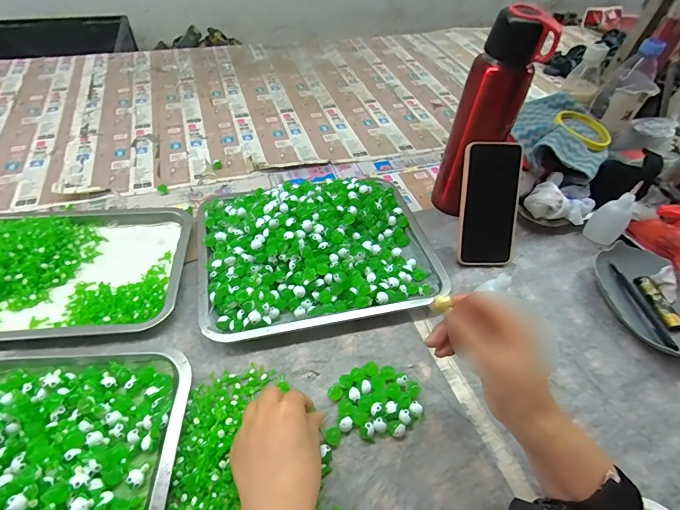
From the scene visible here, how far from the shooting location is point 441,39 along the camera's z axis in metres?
1.07

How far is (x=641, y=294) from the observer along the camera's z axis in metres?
0.48

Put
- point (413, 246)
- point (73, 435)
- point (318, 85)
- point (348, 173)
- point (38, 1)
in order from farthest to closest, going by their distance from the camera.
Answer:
point (38, 1), point (318, 85), point (348, 173), point (413, 246), point (73, 435)

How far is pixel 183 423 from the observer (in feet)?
1.11

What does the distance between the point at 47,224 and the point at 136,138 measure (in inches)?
10.56

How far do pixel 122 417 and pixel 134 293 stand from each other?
5.75 inches

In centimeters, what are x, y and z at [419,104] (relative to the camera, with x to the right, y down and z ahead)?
(17.7, -33.5, 83.4)

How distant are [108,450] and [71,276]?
0.821ft

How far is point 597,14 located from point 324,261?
141.1 cm

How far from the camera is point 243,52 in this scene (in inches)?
37.98

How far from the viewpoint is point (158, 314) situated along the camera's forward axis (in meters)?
0.42

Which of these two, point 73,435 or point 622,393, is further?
point 622,393

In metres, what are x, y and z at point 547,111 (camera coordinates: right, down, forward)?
(0.364, -0.251, 0.659)

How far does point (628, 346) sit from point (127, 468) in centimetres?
55.5

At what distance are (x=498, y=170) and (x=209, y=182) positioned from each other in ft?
1.46

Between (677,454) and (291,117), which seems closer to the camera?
(677,454)

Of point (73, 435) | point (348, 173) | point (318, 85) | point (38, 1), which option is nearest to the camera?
point (73, 435)

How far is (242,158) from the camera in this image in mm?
667

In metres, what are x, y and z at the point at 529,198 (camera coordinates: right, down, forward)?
(0.283, -0.084, 0.554)

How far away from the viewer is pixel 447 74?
3.109 feet

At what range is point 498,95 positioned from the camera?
1.544ft

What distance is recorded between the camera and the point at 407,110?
0.81 meters

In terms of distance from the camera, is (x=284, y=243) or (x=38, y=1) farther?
(x=38, y=1)
